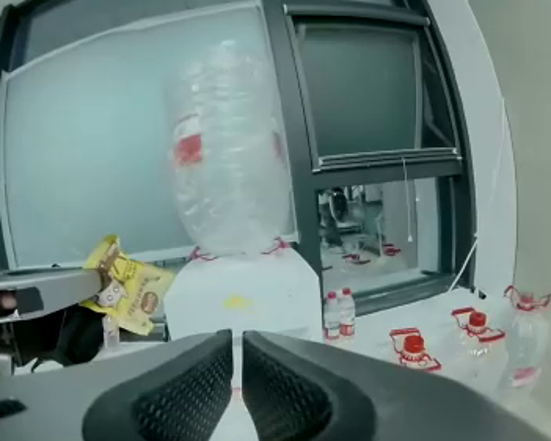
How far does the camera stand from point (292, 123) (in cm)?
99.8

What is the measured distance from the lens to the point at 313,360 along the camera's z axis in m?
0.083

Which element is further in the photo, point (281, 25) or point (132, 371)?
point (281, 25)

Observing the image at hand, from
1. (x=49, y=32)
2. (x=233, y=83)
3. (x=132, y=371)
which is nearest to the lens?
(x=132, y=371)

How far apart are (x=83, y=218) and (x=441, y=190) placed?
6.789 ft

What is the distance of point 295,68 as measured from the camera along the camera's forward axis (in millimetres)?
983

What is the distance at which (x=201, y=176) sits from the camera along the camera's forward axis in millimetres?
430

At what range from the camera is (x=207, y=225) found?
429 mm

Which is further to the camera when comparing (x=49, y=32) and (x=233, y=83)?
(x=49, y=32)

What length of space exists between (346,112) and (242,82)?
0.912 metres

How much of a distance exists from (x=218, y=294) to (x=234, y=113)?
1.136 feet

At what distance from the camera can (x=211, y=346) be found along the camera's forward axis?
3.67 inches

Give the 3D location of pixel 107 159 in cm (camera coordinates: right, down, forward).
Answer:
(-82.6, -30.4, 97.1)

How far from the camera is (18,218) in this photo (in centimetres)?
90.2

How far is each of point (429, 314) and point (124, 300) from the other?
1.284 meters

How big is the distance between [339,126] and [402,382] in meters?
1.259

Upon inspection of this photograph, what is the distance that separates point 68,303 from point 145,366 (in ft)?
0.451

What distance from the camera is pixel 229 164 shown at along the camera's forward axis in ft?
1.373

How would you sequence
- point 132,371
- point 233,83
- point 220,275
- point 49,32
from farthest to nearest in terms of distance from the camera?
point 49,32 → point 220,275 → point 233,83 → point 132,371

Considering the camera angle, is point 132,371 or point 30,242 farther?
point 30,242

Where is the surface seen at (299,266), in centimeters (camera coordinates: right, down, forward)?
(5.2, 9.9, 51.5)

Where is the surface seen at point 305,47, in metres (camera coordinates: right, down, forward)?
(0.182, -0.889, 1.071)

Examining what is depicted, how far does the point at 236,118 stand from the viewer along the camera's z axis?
42.4cm
